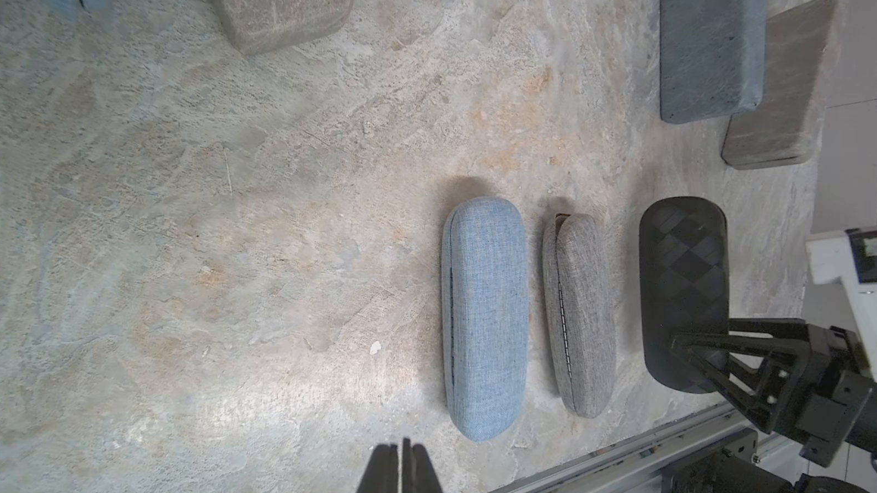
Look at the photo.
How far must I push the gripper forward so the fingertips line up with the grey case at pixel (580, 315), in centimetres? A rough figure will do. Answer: 16 centimetres along the approach axis.
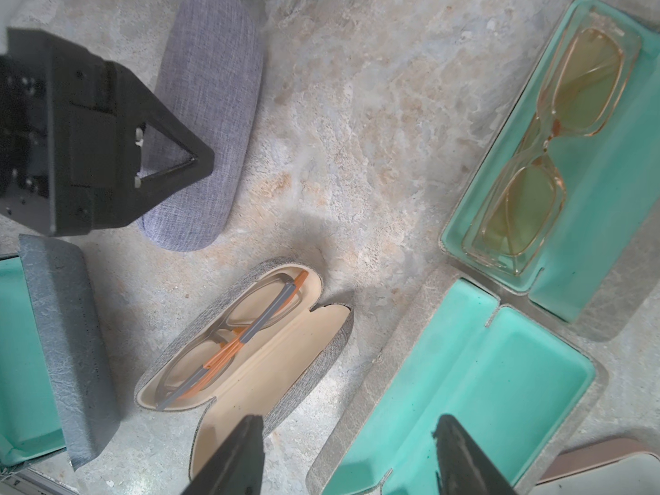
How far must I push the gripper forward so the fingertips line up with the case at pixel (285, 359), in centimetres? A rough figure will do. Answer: 12 centimetres along the approach axis.
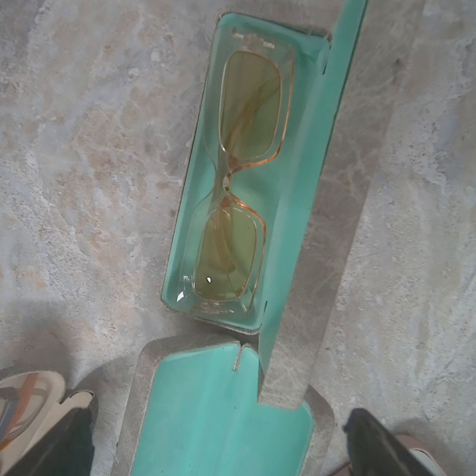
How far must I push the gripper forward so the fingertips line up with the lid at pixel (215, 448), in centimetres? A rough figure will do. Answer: 7 centimetres along the approach axis.
